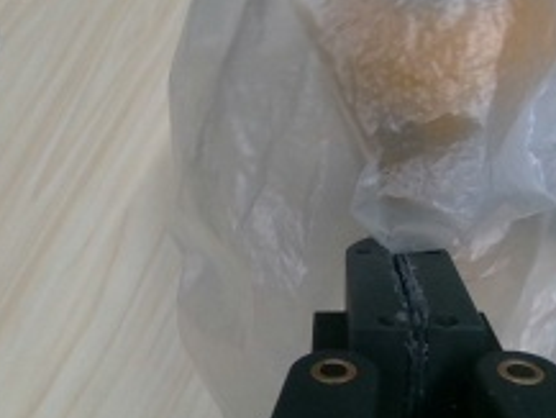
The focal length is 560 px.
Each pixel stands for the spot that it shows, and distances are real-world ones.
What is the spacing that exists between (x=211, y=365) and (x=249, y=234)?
0.234 feet

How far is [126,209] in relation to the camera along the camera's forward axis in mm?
267

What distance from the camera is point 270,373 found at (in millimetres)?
197

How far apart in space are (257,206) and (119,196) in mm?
113

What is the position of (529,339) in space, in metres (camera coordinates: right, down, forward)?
(0.084, 0.044, 0.175)

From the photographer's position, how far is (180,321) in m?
0.24

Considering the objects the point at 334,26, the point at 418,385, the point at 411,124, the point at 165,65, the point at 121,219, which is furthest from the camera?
the point at 165,65

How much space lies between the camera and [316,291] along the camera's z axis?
171mm

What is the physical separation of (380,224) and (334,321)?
0.140ft

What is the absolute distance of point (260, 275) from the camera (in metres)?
0.18

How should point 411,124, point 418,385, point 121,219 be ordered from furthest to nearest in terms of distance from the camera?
point 121,219, point 411,124, point 418,385

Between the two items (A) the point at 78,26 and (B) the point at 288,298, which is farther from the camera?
(A) the point at 78,26

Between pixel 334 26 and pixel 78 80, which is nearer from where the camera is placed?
pixel 334 26

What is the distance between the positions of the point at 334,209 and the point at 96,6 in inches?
8.89

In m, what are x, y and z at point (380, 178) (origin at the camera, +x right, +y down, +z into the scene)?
(0.025, -0.007, 0.136)

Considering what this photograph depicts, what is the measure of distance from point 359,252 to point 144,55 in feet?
0.72

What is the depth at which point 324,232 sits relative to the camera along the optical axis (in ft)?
0.55

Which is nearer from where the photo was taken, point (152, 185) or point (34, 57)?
point (152, 185)

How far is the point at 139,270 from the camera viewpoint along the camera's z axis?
9.96 inches

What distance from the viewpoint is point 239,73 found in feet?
0.59

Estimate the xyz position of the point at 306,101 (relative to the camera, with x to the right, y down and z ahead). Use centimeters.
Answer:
(0.9, -3.2, 16.8)

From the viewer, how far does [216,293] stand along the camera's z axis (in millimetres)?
221

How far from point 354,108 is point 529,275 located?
82 millimetres
